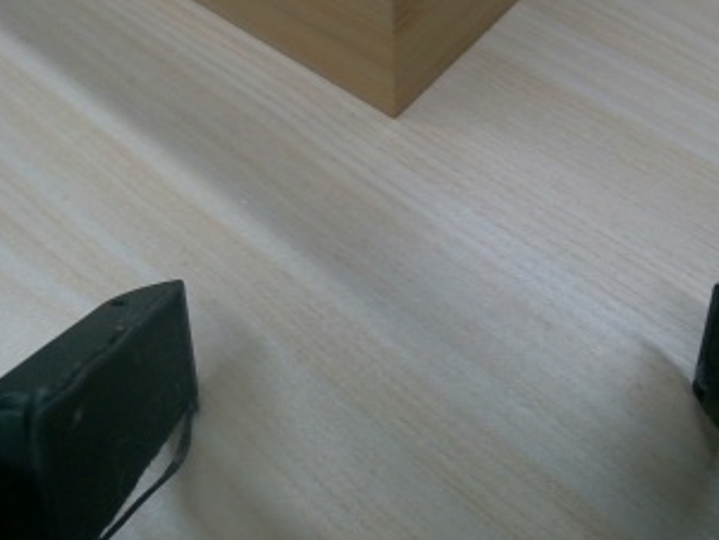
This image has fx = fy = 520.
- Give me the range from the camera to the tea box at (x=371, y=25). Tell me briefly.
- The camera sees the tea box at (x=371, y=25) at a depth of 0.105 m.
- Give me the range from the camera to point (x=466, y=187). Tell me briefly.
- The camera sees point (x=466, y=187) at a depth of 0.115 m.
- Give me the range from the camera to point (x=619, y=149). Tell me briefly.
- The camera sees point (x=619, y=149) at a depth of 0.117 m.
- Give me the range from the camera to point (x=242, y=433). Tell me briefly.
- The camera sees point (x=242, y=433) at a depth of 0.095 m.
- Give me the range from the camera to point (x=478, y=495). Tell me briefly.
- The camera sees point (x=478, y=495) at a depth of 0.087 m.
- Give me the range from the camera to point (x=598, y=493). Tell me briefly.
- The camera sees point (x=598, y=493) at a depth of 0.086 m.
